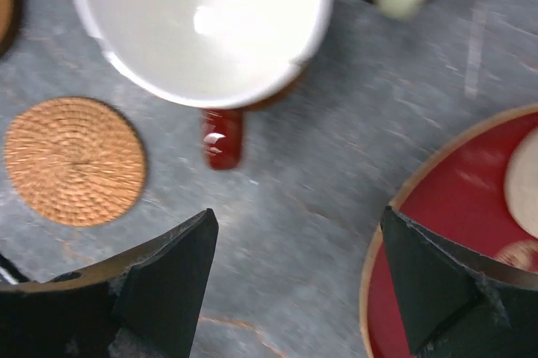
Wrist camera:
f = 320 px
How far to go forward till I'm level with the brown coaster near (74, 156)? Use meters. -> Approx. 0.081 m
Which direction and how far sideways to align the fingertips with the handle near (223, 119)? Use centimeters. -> Left 3.9 cm
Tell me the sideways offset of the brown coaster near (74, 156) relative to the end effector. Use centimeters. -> Left 16.6 cm
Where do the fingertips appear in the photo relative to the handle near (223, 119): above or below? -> Below
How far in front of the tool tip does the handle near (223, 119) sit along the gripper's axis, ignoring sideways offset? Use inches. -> Approx. 1.8 in
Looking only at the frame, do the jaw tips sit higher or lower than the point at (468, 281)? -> Higher
